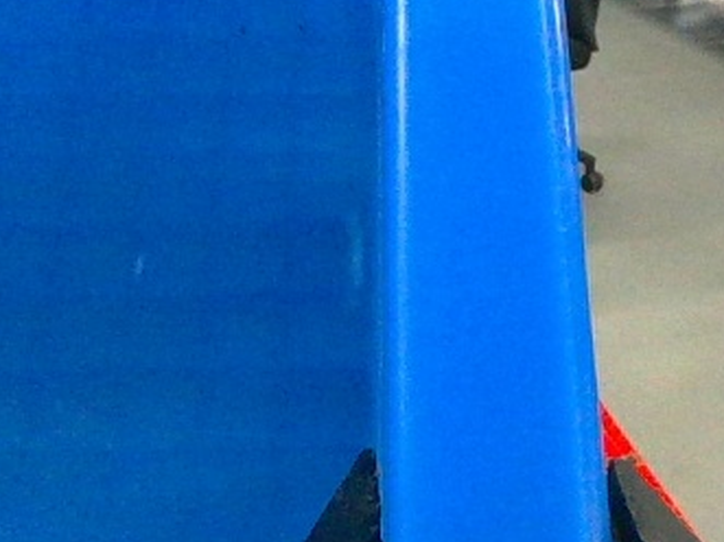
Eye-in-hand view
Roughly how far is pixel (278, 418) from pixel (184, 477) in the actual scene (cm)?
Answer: ~2.8 centimetres.
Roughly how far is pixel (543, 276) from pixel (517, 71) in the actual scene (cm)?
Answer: ~2.1 centimetres.
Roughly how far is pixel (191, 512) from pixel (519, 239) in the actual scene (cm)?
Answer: ~16.9 centimetres.
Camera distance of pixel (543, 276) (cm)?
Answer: ~7.6 centimetres.
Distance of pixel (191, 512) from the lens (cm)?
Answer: ~22.4 centimetres.
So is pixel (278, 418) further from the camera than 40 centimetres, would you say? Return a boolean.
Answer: False
